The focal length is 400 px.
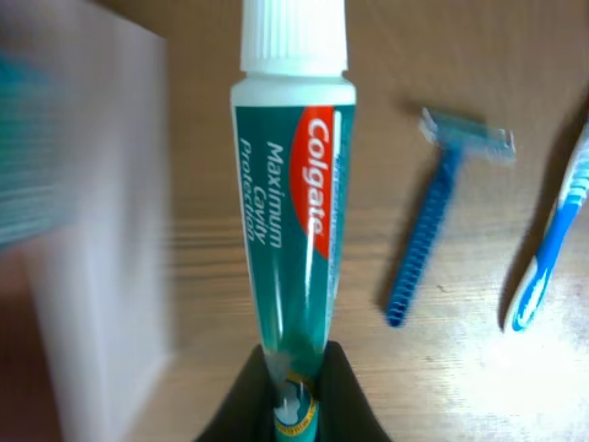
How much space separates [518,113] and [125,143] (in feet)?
0.710

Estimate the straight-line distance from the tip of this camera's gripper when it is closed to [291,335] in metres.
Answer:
0.022

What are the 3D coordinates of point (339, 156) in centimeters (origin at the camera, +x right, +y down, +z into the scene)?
(0.8, -1.1, 6.8)

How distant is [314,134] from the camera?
2.54 inches

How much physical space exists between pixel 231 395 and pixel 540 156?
0.216m

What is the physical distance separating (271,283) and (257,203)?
0.015m

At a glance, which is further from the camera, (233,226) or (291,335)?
(233,226)

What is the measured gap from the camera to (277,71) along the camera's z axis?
6.6 cm

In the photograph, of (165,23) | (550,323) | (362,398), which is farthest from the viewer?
(550,323)

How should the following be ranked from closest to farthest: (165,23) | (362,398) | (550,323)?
(362,398) → (165,23) → (550,323)

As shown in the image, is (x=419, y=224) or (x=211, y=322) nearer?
(x=419, y=224)

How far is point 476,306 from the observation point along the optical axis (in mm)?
239

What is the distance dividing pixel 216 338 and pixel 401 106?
178mm

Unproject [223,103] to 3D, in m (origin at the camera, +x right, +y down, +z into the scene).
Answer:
(-0.039, -0.064, 0.218)

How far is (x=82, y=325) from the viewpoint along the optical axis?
0.257m

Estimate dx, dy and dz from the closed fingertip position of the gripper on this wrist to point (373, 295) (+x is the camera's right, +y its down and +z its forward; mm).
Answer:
(50, 10, 146)

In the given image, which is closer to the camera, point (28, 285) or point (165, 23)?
point (165, 23)

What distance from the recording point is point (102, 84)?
8.62 inches

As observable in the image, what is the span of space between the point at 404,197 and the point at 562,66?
0.334 feet

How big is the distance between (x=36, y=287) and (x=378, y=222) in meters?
0.222

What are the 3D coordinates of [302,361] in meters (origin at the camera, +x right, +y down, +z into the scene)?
(0.002, 0.028, 0.079)

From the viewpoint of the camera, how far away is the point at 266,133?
0.066 m

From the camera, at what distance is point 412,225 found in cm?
22.9

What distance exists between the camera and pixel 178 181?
0.229 meters

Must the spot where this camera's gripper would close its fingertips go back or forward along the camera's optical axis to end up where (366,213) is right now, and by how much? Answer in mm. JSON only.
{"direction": "forward", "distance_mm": 134}

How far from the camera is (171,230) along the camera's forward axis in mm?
237

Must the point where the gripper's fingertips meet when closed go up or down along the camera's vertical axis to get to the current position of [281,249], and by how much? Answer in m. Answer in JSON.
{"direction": "up", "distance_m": 0.029}
